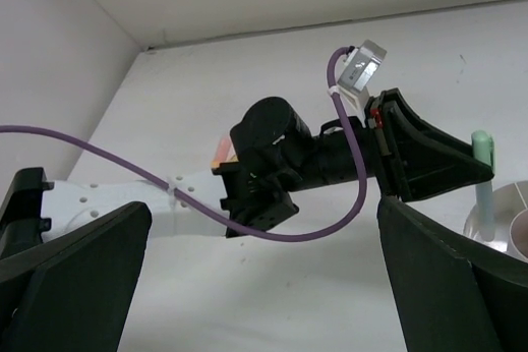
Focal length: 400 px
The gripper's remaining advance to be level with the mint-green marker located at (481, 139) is 171 mm.
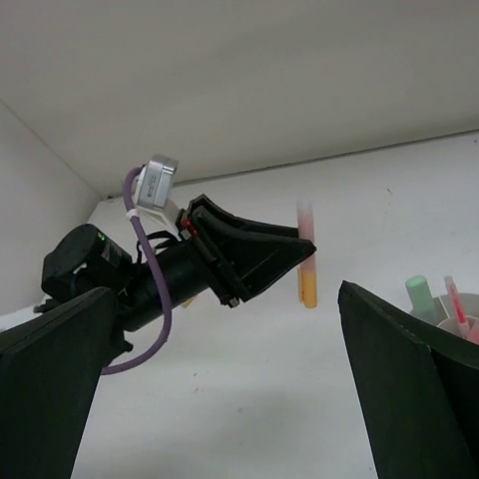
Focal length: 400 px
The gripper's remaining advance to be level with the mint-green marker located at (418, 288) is 162 mm.
